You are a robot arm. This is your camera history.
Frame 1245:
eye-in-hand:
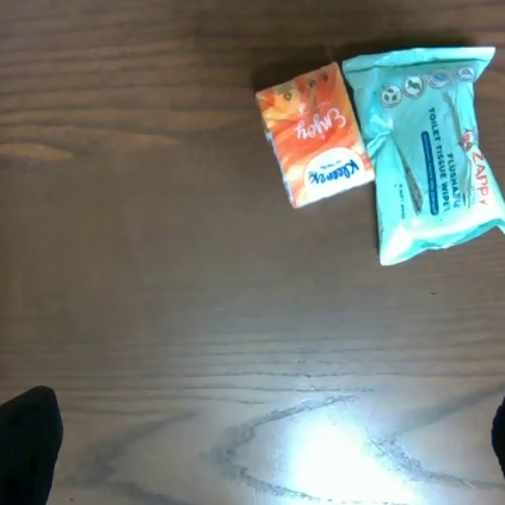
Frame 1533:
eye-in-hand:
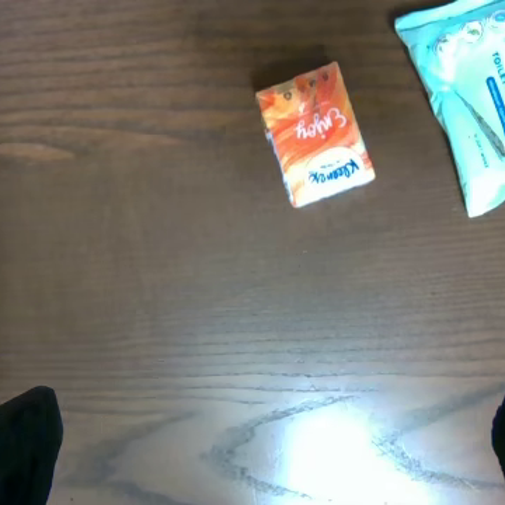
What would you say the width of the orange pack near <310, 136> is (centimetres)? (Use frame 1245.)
~5.0 centimeters
